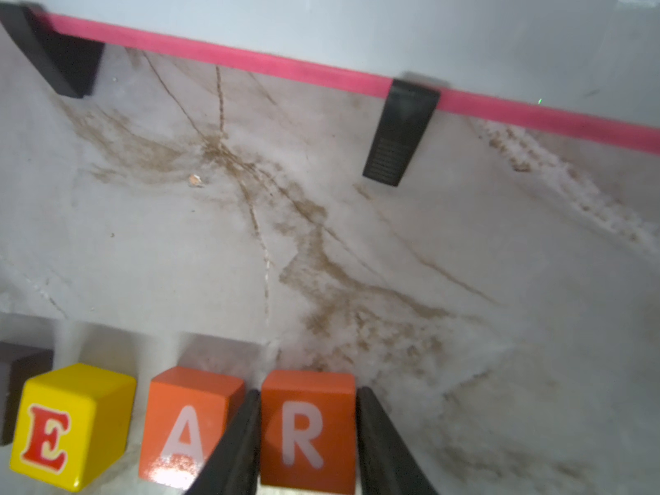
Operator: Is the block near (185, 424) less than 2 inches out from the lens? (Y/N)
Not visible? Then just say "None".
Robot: N.
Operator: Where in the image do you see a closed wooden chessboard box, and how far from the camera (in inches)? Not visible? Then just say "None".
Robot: None
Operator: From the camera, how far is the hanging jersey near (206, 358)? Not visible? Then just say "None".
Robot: None
